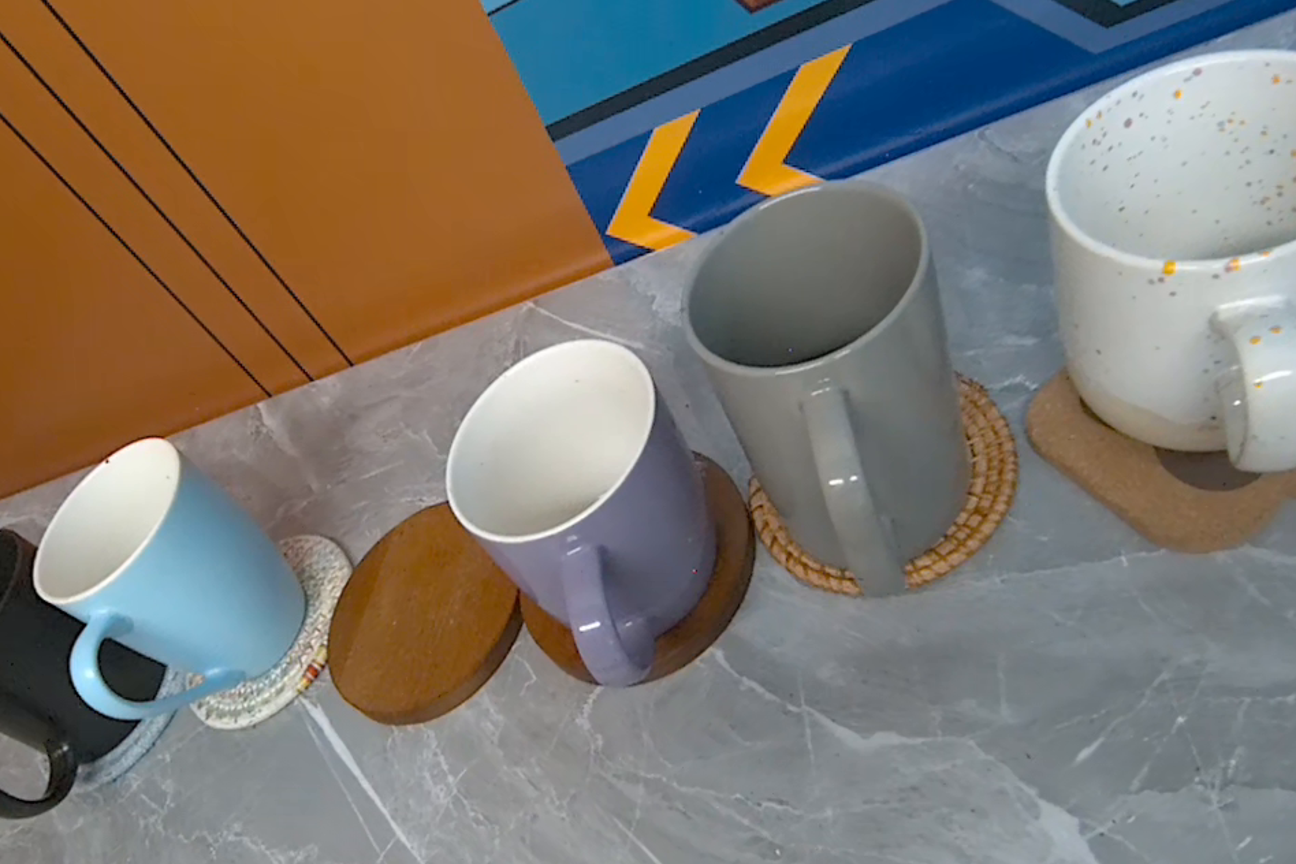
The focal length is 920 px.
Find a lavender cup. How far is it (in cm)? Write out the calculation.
Position in the image: (576, 451)
Edge pixels: (496, 379), (693, 606)
Size in pixels = sqrt((693 - 496)**2 + (606 - 379)**2) = 301 px
Physical size ~ 11.6 cm
Depth = focal length * physical size / size in pixels = 920 * 11.6 / 301 = 35.5 cm
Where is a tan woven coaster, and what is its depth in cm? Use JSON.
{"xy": [986, 434], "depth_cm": 36.9}
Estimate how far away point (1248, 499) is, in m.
0.310
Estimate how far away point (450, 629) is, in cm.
42.7
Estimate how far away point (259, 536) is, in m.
0.455
